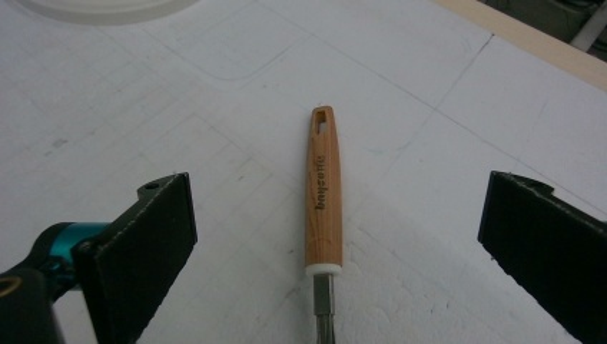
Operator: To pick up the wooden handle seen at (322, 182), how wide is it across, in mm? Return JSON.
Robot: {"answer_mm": 20}
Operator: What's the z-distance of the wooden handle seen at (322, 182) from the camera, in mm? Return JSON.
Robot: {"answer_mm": 191}
